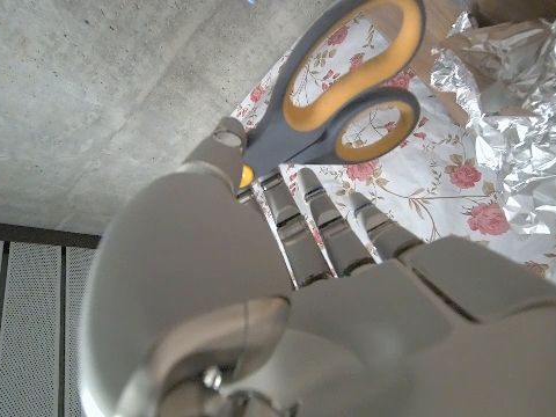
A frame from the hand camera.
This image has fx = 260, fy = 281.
What's the distance to point (9,24) from the camera position?
a. 35 centimeters b. 67 centimeters c. 10 centimeters d. 18 centimeters
b
Camera-to-point (546,192) range?
a. 26 centimeters b. 57 centimeters c. 125 centimeters
a
I want to know how far point (162,31) is from the camera.
a. 155 centimeters b. 80 centimeters
b
Which lies at a shorter distance from the camera: point (153,108) or point (24,243)?
a. point (153,108) b. point (24,243)
a
